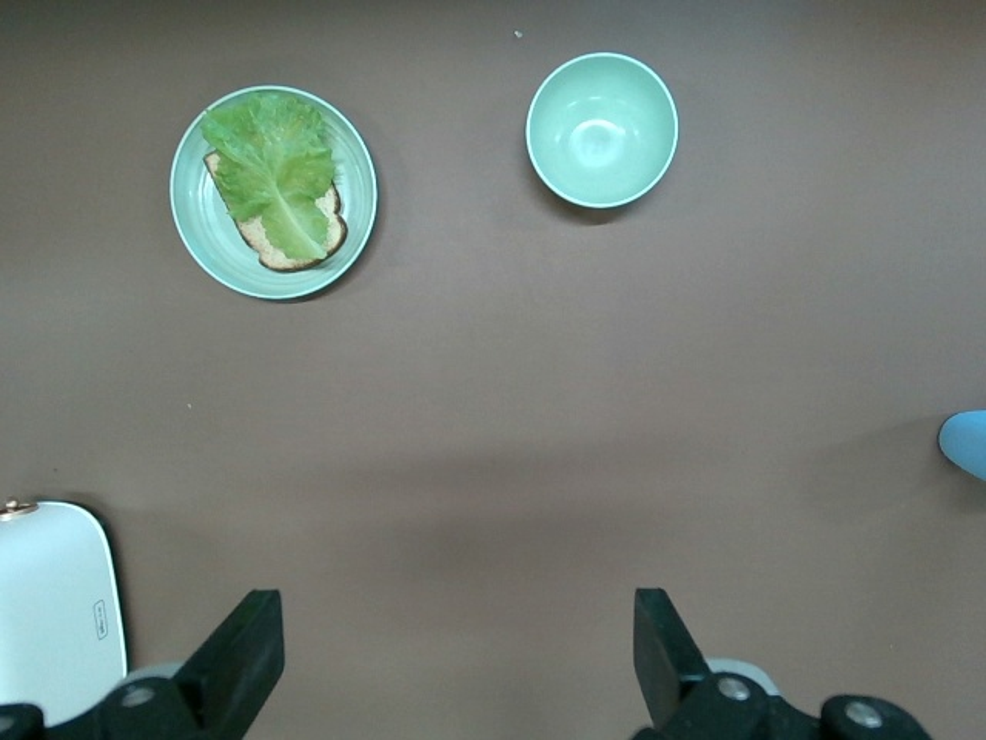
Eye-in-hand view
[request] Would the pale-green bowl at pixel (601, 116) turn out too wide for fingers spreading to 3 inches? Format: JSON
[reply] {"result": true}
[request] right or left: to end up in the horizontal centre of the frame, which way does the green plate at pixel (207, 230) move? Format: JSON
[reply] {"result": "right"}
[request] Would a person carrying the pale-green bowl at pixel (601, 116) over to the green plate at pixel (207, 230) have to move it toward the right or the left side of the photo? Format: JSON
[reply] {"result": "left"}
